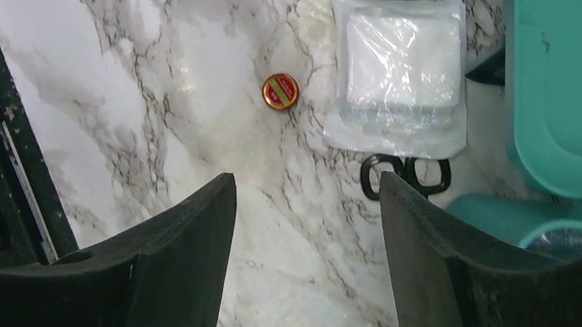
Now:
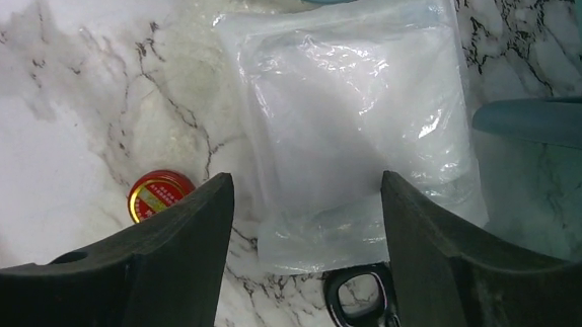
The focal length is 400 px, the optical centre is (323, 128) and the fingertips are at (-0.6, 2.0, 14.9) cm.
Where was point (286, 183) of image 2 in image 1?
[350, 93]
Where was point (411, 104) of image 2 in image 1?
[431, 56]
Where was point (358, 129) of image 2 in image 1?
[398, 65]
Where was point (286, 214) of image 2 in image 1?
[345, 109]
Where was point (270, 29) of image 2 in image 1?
[361, 5]
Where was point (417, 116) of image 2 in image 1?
[432, 63]
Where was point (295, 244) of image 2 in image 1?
[346, 132]
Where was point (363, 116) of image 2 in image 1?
[403, 58]
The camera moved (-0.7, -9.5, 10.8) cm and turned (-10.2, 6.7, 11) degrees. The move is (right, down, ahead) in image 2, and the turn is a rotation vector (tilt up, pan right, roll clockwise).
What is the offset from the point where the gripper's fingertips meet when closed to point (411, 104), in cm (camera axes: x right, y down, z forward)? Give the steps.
In image 1: (431, 56)
Lens distortion: small
With the camera's turn undone = (431, 56) rotated by (10.2, -6.7, -11) degrees = (364, -34)
Shift in y = -34 - 104 = -138 px
Pixels from centre = -34 - 128 = -162 px
Depth = (focal length * move down - pixels from centre * move ahead) / shift = (400 * (-9.5) - (-162) * 10.8) / (-138) = (-3800 - (-1749.6)) / (-138) = -2050.4 / (-138) = 14.9 cm
Right of the camera = (x - centre x) * depth / focal length = (411 - 323) * 14.9 / 400 = 3.3 cm
Down from the camera = (y - centre y) * depth / focal length = (104 - 128) * 14.9 / 400 = -0.9 cm
Offset = (right, down, depth) - fingertips = (3.3, -0.9, 14.9) - (-0.6, 2.0, 14.9) = (3.9, -2.9, 0.0) cm
Between the fingers? no
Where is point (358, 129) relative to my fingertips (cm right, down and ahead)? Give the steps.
In image 1: (398, 65)
Lens distortion: small
With the camera's turn undone = (398, 65) rotated by (10.2, -6.7, -11) degrees = (332, -19)
Shift in y = -19 - 129 = -148 px
Pixels from centre = -19 - 128 = -147 px
Depth = (focal length * move down - pixels from centre * move ahead) / shift = (400 * (-9.5) - (-147) * 10.8) / (-148) = (-3800 - (-1587.6)) / (-148) = -2212.4 / (-148) = 14.9 cm
Right of the camera = (x - centre x) * depth / focal length = (358 - 323) * 14.9 / 400 = 1.3 cm
Down from the camera = (y - centre y) * depth / focal length = (129 - 128) * 14.9 / 400 = 0.0 cm
Offset = (right, down, depth) - fingertips = (1.3, 0.0, 14.9) - (-0.6, 2.0, 14.9) = (1.9, -2.0, 0.0) cm
Between the fingers? maybe
